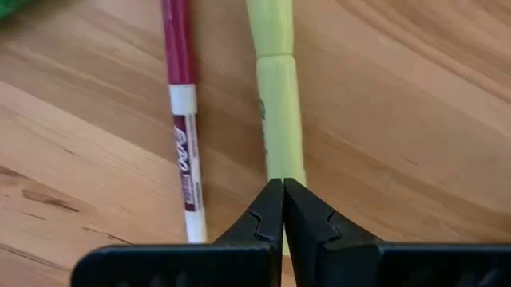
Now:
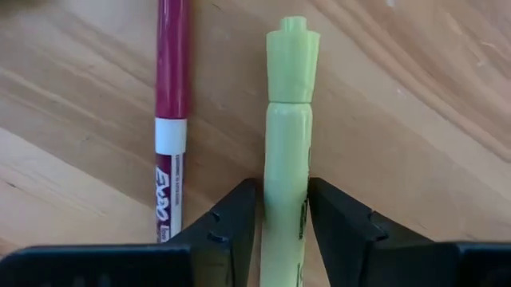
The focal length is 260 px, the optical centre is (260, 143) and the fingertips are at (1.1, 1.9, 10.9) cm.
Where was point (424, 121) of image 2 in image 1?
[410, 66]
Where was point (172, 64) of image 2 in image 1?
[176, 33]
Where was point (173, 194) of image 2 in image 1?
[190, 148]
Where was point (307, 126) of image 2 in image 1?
[291, 75]
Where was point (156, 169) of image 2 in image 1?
[174, 128]
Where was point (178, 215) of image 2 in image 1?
[197, 165]
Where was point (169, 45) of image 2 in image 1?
[172, 15]
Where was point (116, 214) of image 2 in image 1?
[147, 170]
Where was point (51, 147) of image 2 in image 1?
[93, 119]
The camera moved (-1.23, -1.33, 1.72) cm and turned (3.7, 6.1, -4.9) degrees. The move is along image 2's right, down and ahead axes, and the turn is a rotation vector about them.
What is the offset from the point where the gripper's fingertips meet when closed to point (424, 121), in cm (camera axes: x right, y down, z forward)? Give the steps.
Same point in image 1: (410, 66)
Lens distortion: small
Corrected for the turn = (410, 66) rotated by (-3.7, -6.1, 4.9) degrees = (378, 98)
Disparity in x = 378 - 424 = -46 px
Pixels from centre = 378 - 260 = 118 px
Depth = (focal length * move right - pixels from centre * move ahead) / disparity = (260 * (-1.23) - 118 * 1.72) / (-46) = (-319.8 - 202.96) / (-46) = -522.76 / (-46) = 11.4 cm
Right of the camera = (x - centre x) * depth / focal length = (424 - 260) * 11.4 / 260 = 7.2 cm
Down from the camera = (y - centre y) * depth / focal length = (121 - 143) * 11.4 / 260 = -1.0 cm
Offset = (right, down, depth) - fingertips = (7.2, -1.0, 11.4) - (1.1, 1.9, 10.9) = (6.1, -2.9, 0.5) cm
Between the fingers? no
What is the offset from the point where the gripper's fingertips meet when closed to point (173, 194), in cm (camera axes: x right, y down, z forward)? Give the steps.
Same point in image 1: (190, 148)
Lens distortion: small
Corrected for the turn = (190, 148) rotated by (-3.7, -6.1, 4.9) degrees = (158, 158)
Disparity in y = 158 - 194 = -36 px
Pixels from centre = 158 - 143 = 15 px
Depth = (focal length * move down - pixels from centre * move ahead) / disparity = (260 * (-1.33) - 15 * 1.72) / (-36) = (-345.8 - 25.8) / (-36) = -371.6 / (-36) = 10.3 cm
Right of the camera = (x - centre x) * depth / focal length = (173 - 260) * 10.3 / 260 = -3.4 cm
Down from the camera = (y - centre y) * depth / focal length = (194 - 143) * 10.3 / 260 = 2.0 cm
Offset = (right, down, depth) - fingertips = (-3.4, 2.0, 10.3) - (1.1, 1.9, 10.9) = (-4.5, 0.1, -0.6) cm
Between the fingers? maybe
